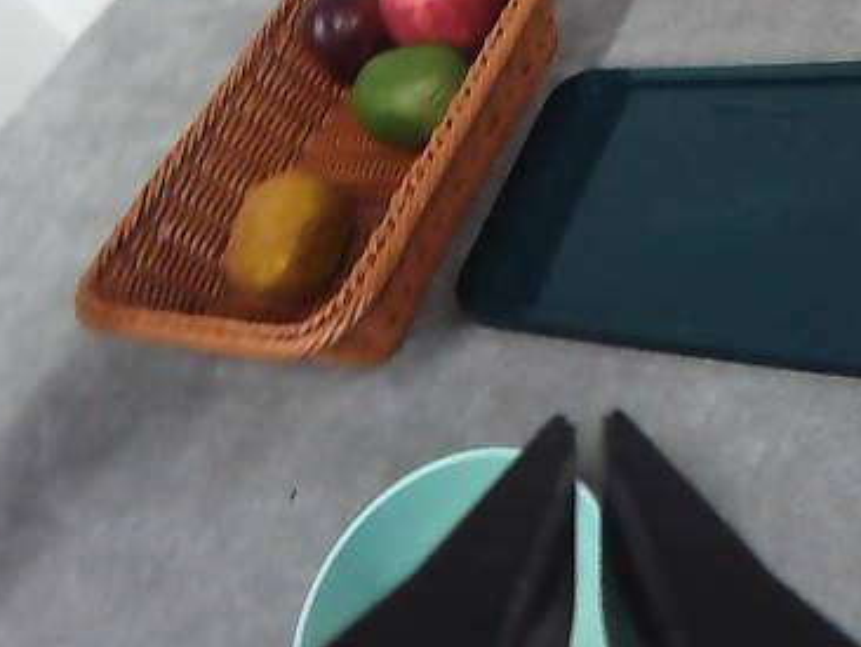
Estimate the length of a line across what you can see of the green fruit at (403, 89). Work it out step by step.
True size ≈ 5.8 cm
Opposite edges: (377, 140), (428, 45)
Apparent size = √((428 - 377)² + (140 - 45)²) = 108 px
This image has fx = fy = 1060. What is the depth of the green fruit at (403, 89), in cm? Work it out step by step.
Distance from the camera = focal length × true size / apparent size = 1060 × 5.8 / 108 = 56.9 cm
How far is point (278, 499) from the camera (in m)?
0.480
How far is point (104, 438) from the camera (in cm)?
55.5
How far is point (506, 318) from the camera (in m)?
0.490
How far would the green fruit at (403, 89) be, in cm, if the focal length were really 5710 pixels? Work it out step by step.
Distance from the camera = focal length × true size / apparent size = 5710 × 5.8 / 108 = 306.6 cm
